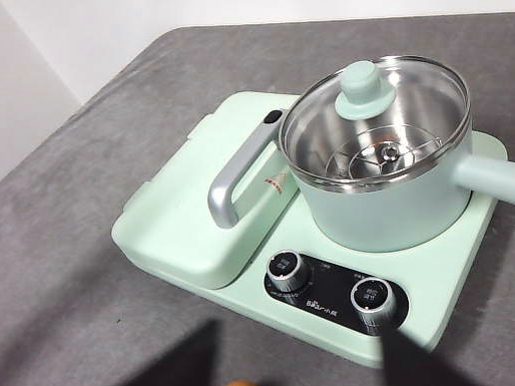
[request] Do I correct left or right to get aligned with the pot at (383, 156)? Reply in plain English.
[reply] For alignment with the pot at (383, 156), the direction of travel is right.
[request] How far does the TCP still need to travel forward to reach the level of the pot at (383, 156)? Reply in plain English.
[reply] To be level with the pot at (383, 156), the gripper must still advance 27.1cm.
